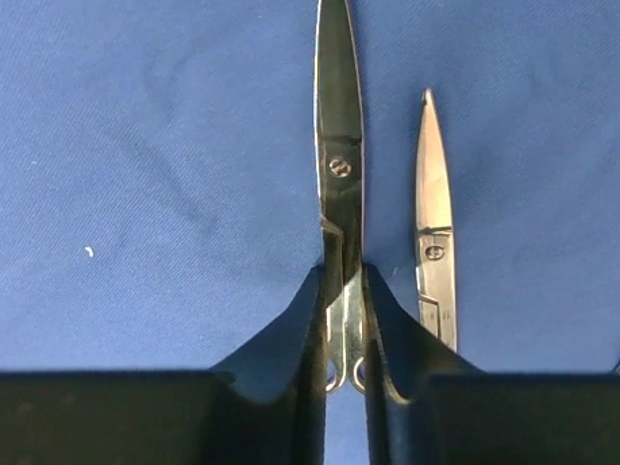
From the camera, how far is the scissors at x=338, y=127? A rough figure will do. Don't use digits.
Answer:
Eleven centimetres.
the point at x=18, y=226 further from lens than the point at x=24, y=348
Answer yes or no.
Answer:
No.
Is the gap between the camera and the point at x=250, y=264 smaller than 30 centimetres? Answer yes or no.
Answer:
Yes.
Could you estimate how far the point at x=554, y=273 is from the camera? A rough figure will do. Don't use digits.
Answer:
Fourteen centimetres.
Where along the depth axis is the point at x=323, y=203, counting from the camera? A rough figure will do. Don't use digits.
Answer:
Thirteen centimetres.
